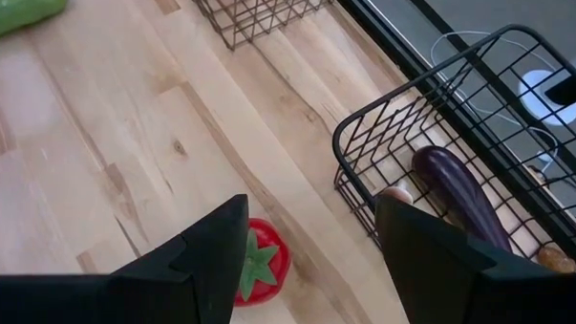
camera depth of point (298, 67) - 373 mm.
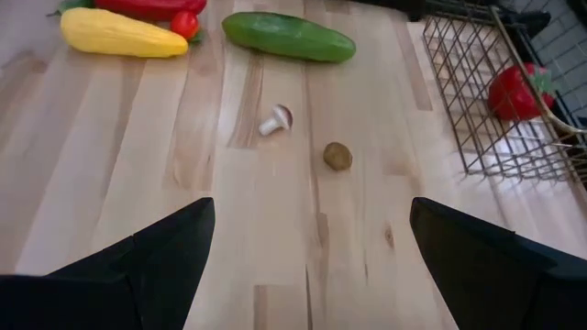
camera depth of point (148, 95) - 311 mm.
